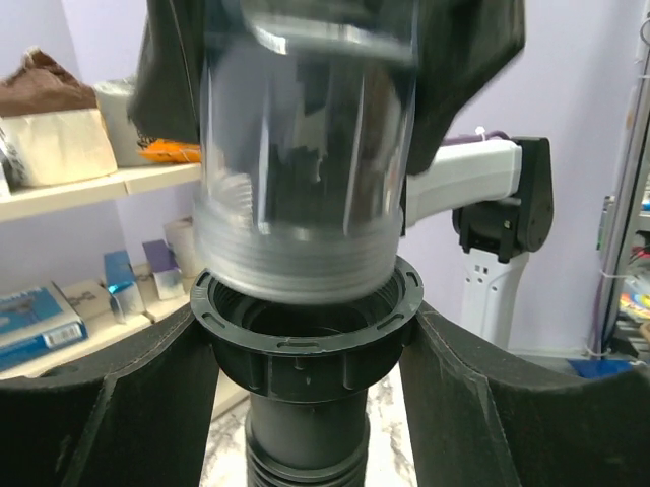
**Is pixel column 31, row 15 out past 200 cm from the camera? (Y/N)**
N

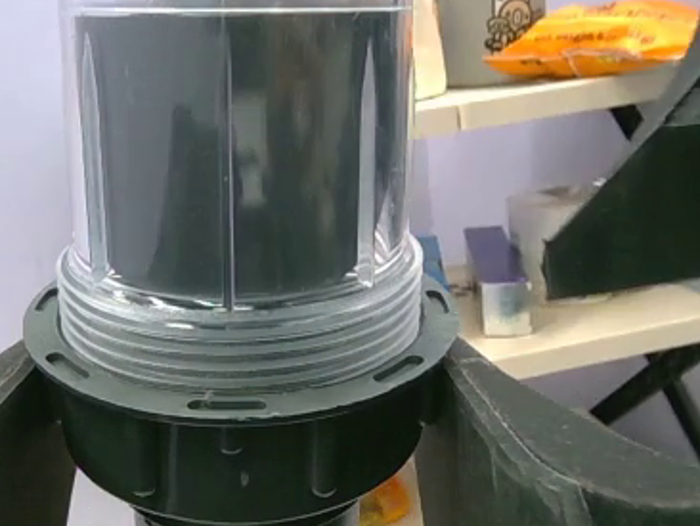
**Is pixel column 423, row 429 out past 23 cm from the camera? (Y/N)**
N

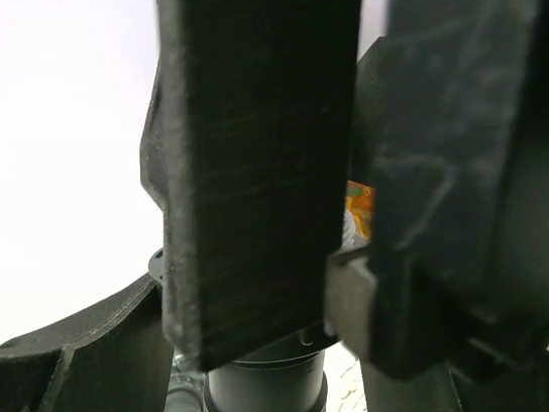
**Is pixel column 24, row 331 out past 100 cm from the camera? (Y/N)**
N

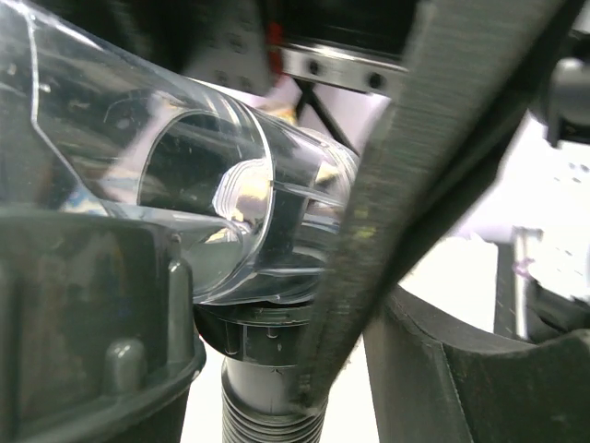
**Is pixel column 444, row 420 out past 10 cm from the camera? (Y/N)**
N

